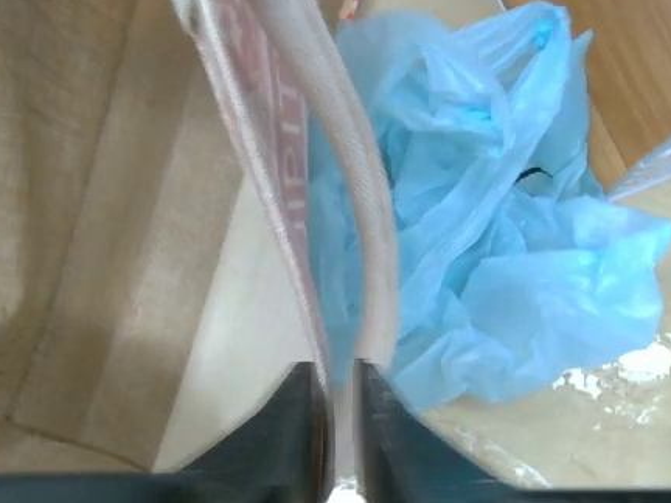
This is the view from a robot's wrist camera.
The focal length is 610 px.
i need the depth for the light-blue plastic bag at (500,246)
Answer: 34.4 cm
What's the camera's distance to the spot at pixel (614,69)?
Answer: 39.2 cm
Is the spot at pixel (196,303) nearer than 70 cm to the camera or not? Reply YES or NO.
Answer: YES
Checking: how far is the spot at pixel (631,416) from my camera right now?
Answer: 36.3 cm
